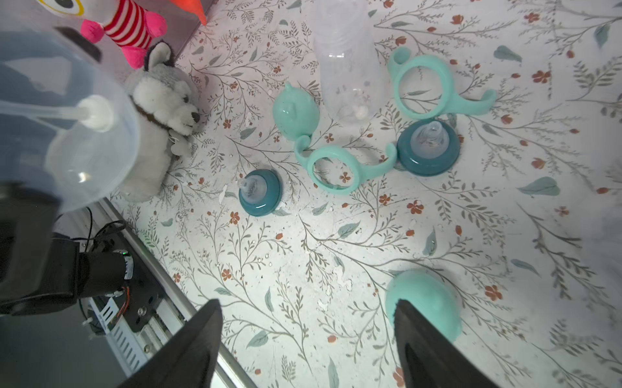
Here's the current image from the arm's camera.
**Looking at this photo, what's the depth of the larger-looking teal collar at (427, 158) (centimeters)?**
24.8 centimeters

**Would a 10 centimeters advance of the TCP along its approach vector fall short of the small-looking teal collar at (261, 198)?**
yes

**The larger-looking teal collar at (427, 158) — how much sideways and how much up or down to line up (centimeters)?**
13.4 centimeters right and 0.8 centimeters up

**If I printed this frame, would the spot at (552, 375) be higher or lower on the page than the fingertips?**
lower

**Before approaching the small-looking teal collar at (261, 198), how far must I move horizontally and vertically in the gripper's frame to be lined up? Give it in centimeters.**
6.9 centimeters left and 5.9 centimeters down

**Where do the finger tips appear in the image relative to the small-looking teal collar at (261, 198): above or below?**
below

